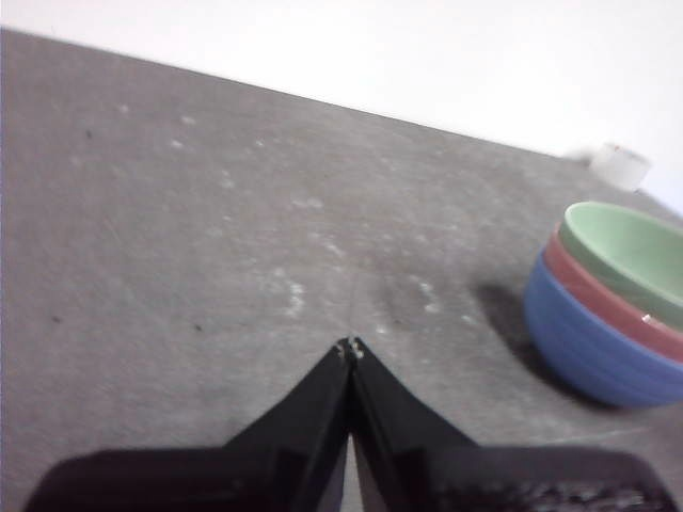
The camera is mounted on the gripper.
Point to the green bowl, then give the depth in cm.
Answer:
632,256, 41.8 cm
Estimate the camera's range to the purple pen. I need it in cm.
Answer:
No purple pen in view, so I can't say.
